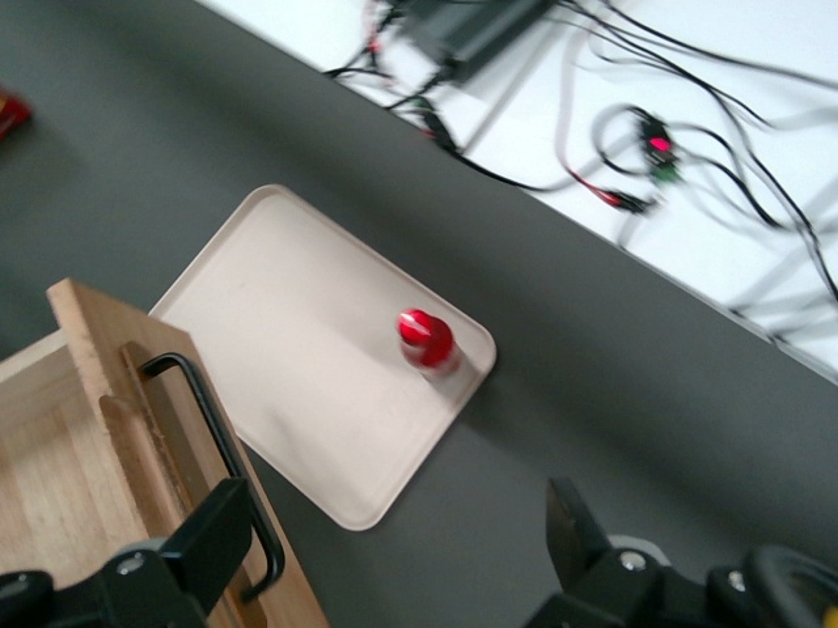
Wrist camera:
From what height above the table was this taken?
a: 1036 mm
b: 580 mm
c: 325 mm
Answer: b
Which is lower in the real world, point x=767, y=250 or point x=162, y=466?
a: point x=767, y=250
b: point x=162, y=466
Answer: a
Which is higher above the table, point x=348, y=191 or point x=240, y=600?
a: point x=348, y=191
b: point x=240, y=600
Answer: b
